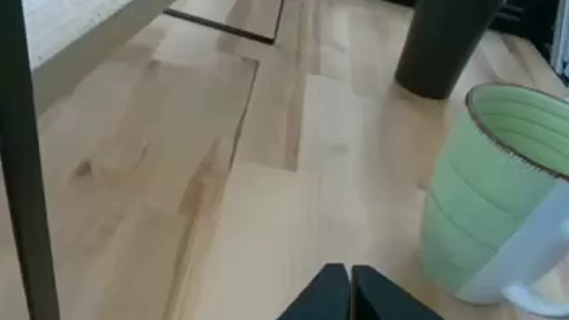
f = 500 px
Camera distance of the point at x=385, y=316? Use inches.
3.0
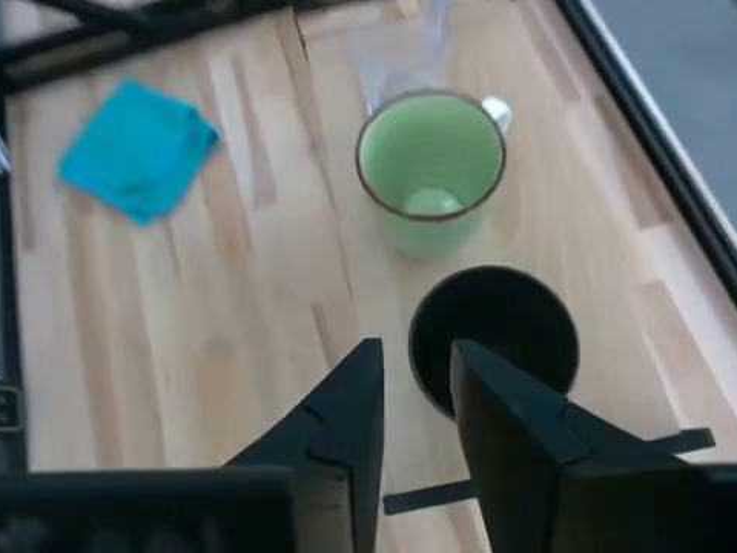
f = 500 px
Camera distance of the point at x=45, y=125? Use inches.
25.9
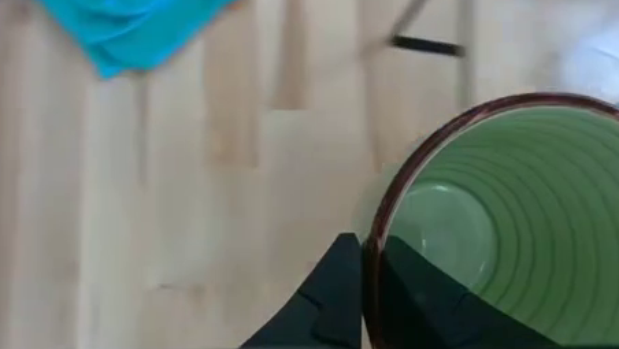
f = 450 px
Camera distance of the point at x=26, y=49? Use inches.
14.3
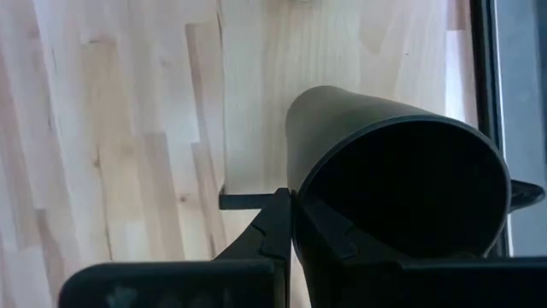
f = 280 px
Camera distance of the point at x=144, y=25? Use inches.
14.0
